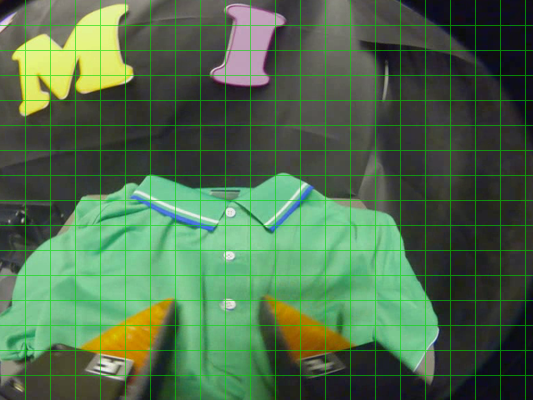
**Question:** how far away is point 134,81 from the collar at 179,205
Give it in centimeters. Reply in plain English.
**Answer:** My estimate is 43.9 cm.

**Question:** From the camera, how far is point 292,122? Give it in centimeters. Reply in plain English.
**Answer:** Looks like 52.5 cm.

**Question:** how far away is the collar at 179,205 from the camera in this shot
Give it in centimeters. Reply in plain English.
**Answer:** I'd say 17.3 cm.

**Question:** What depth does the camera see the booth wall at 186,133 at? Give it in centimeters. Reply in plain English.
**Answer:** Around 49.8 cm.

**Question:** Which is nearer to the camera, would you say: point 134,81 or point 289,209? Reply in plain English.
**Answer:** Point 289,209 is the nearer one.

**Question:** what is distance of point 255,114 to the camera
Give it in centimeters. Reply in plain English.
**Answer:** I'd say 50.7 cm.

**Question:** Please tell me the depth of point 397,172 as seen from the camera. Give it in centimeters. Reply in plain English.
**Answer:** Point 397,172 sits about 49.0 cm away.

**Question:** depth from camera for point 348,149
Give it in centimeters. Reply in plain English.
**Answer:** 55.4 cm, roughly.

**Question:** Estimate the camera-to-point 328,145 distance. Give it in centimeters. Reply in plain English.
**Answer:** Around 55.4 cm.

